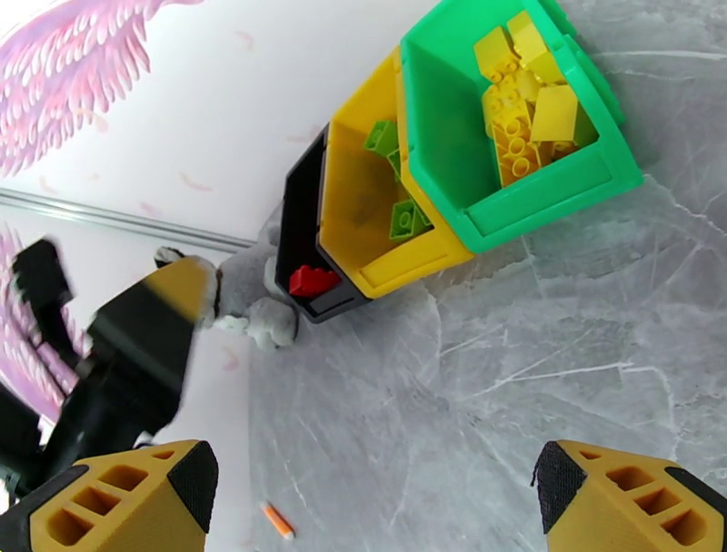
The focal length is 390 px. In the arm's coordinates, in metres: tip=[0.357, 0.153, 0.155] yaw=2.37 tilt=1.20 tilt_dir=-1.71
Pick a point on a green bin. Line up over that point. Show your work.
Green bin: at (554, 196)
Where the gripper would land: (606, 422)
Offset right in the picture: about 0.007 m (measured in the arm's xy plane; from this camera angle, the point appears left of the landing spot)
Offset up in the picture: about 0.119 m
Picture right, in the arm's axes = (cos(yaw), sin(yaw)) = (cos(2.37), sin(2.37)) = (-0.717, 0.697)
Picture up, in the arm's axes = (-sin(yaw), cos(yaw)) = (-0.697, -0.717)
Move = offset right * picture right + offset up * picture up = 0.007 * (-0.717, 0.697) + 0.119 * (-0.697, -0.717) = (-0.088, -0.080) m
Goal = tip + move = (0.357, 0.153) + (-0.088, -0.080) = (0.269, 0.073) m
Distance to move = sqrt((-0.088)^2 + (-0.080)^2) = 0.119 m
Lined up already (within 0.02 m)? 0.119 >= 0.02, so no
